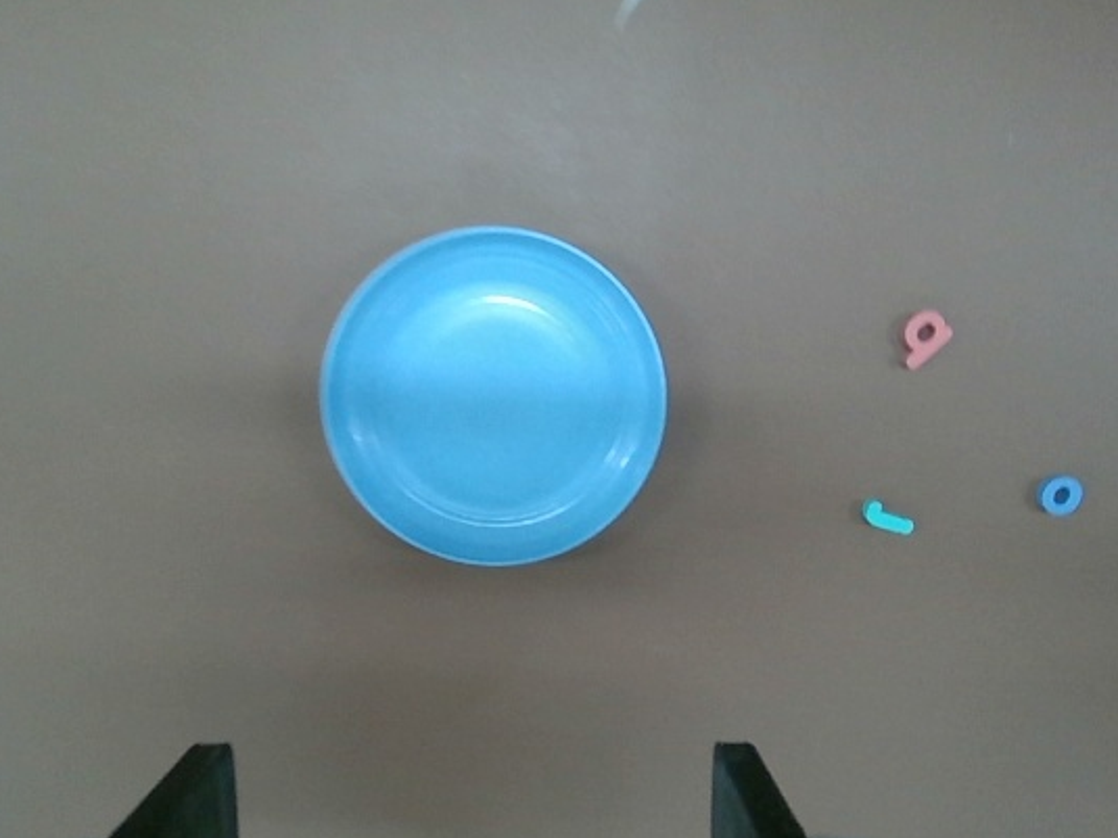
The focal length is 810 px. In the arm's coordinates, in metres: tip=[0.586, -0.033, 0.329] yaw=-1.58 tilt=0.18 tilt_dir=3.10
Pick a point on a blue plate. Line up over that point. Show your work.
Blue plate: pixel (494, 393)
Where the gripper would land: (511, 409)
Offset right in the picture ≈ -0.010 m
Offset up in the picture ≈ 0.009 m
Picture right, in the arm's axes = (cos(yaw), sin(yaw)) = (cos(-1.58), sin(-1.58)) = (-0.009, -1.000)
Picture up, in the arm's axes = (-sin(yaw), cos(yaw)) = (1.000, -0.009)
Move = offset right × picture right + offset up × picture up = -0.010 × (-0.009, -1.000) + 0.009 × (1.000, -0.009) = (0.009, 0.010) m
Target = tip + move = (0.586, -0.033) + (0.009, 0.010) = (0.595, -0.023) m
Distance to move = √(0.009² + 0.010²) = 0.013 m
Already lined up (within 0.02 m)? 0.013 < 0.02, so yes
